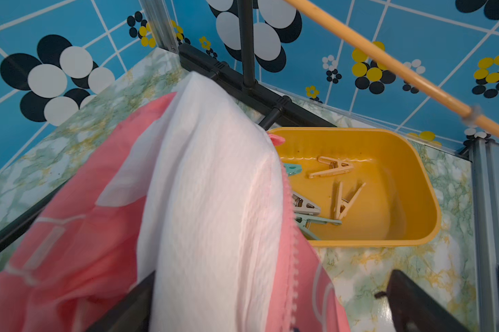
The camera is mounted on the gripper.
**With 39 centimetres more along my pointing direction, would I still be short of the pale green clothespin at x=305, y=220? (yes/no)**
No.

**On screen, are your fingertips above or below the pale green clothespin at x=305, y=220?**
Below.

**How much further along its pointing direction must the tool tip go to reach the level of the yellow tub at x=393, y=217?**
~20.8 centimetres.

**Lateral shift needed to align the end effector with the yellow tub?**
18.7 centimetres right.

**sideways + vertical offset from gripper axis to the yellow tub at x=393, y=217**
18.7 centimetres right, 15.2 centimetres down.

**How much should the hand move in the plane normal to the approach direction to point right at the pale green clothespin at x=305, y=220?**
4.9 centimetres right, 14.2 centimetres down.

